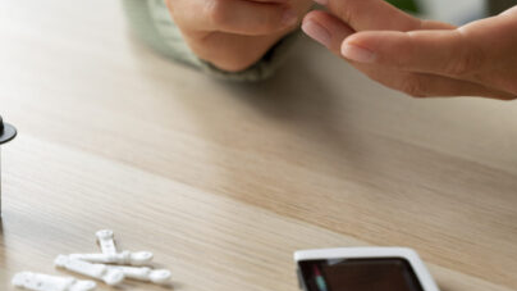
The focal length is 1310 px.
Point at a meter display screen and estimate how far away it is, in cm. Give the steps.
Pixel: (360, 281)
Edges: (302, 280), (421, 285)
Size in pixels = sqrt((421 - 302)**2 + (285 - 280)**2) = 119 px
Physical size ~ 4.5 cm
Distance = focal length * physical size / size in pixels = 1310 * 4.5 / 119 = 49.5 cm
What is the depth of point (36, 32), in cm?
72.9
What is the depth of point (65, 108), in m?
0.643
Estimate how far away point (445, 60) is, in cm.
53.8
